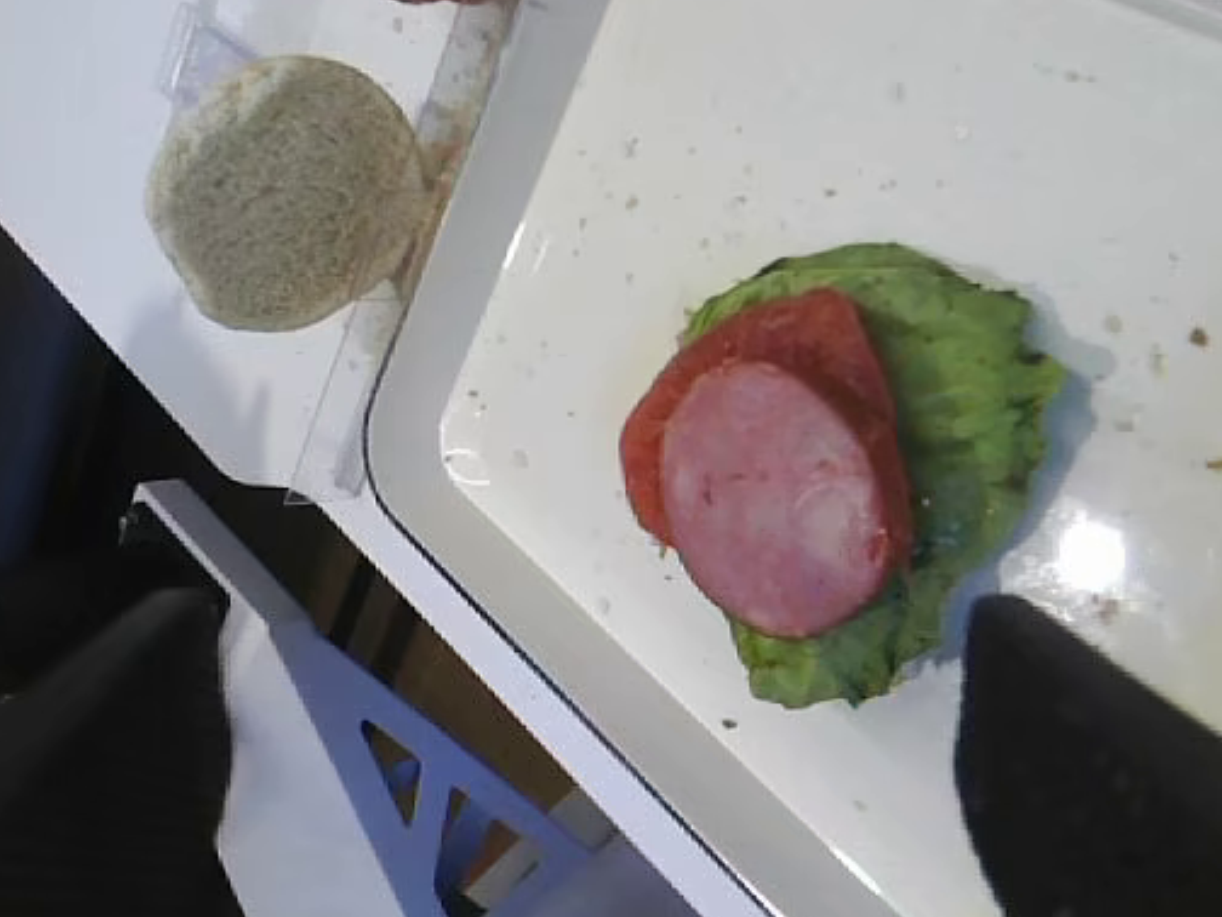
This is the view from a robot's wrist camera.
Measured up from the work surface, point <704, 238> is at 0.000 metres.
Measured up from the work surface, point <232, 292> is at 0.064 metres.
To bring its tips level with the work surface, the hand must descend 0.177 metres.
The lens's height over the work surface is 0.265 metres.
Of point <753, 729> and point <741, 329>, point <741, 329> is higher.
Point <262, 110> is 0.068 metres above the work surface.
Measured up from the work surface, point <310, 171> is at 0.048 metres.
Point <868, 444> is 0.043 metres above the work surface.
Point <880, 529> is 0.045 metres above the work surface.
